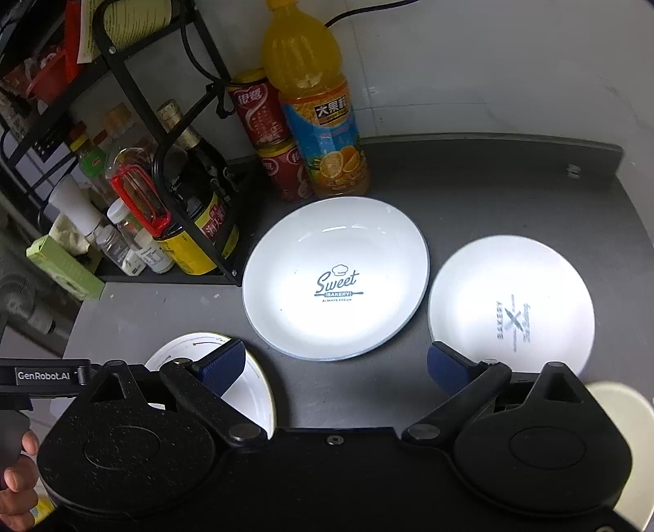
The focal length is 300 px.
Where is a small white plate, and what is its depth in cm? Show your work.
Location: (337, 278)
Opposite edges: (243, 302), (428, 255)
Size in the image = √((428 - 243)² + (302 - 255)²) = 191 px
True size ≈ 19.4 cm
Depth = focal length × true size / size in the image = 300 × 19.4 / 191 = 30.5 cm
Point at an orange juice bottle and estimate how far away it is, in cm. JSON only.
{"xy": [301, 50], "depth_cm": 22.9}
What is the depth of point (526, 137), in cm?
33.0
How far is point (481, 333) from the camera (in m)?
0.259
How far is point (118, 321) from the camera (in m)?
0.399
